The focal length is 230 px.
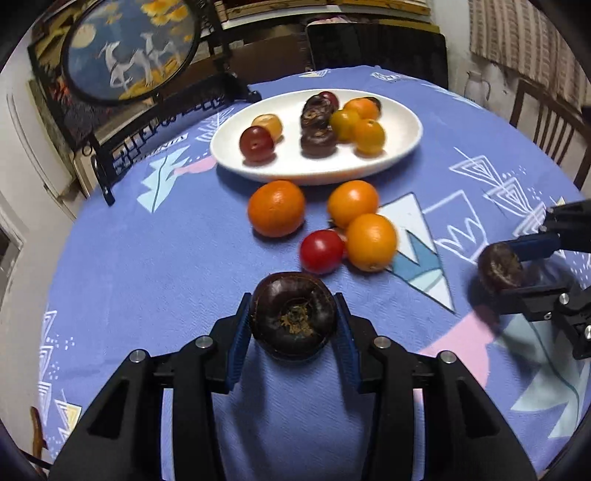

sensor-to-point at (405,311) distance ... 4.9 in
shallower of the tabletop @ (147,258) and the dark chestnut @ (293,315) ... The dark chestnut
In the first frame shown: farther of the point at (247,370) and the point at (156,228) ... The point at (156,228)
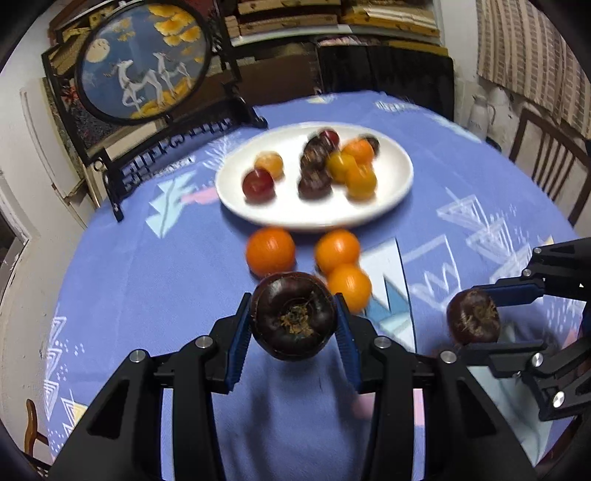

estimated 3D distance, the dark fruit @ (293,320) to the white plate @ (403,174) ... 9.1 in
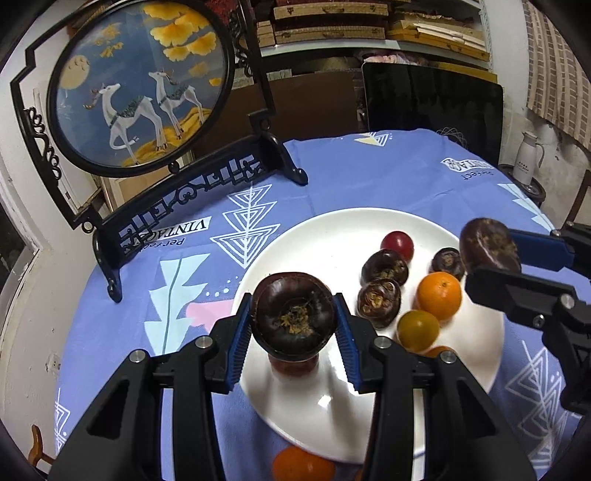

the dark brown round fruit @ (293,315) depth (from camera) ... 3.9 in
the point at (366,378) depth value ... 2.4 in
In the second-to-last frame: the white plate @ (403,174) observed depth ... 9.6 in
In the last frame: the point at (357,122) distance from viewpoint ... 38.2 in
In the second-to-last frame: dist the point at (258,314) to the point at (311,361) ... 3.2 in
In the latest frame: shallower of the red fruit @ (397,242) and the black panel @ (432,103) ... The red fruit
